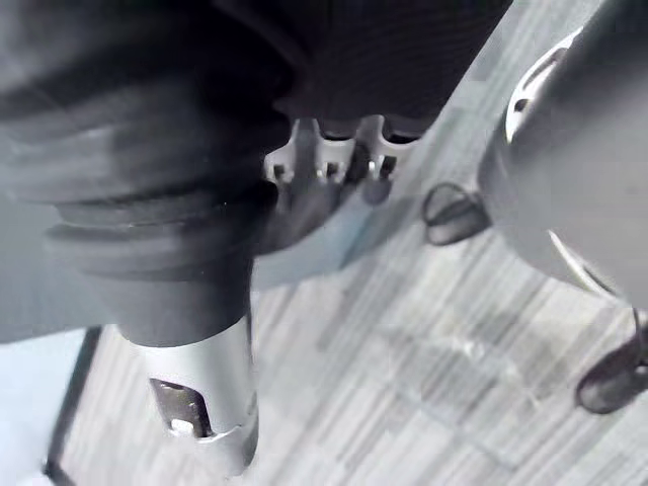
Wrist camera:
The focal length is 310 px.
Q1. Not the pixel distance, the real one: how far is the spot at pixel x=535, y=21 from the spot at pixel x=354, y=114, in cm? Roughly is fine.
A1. 69 centimeters.

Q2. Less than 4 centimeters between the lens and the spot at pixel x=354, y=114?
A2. Nope.

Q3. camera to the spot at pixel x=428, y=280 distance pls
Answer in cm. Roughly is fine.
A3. 64 centimeters.

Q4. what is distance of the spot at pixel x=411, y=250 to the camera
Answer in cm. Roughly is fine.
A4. 65 centimeters.

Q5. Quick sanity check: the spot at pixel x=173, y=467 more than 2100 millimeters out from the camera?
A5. Nope.

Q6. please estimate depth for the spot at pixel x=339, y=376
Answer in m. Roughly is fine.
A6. 0.74 meters.

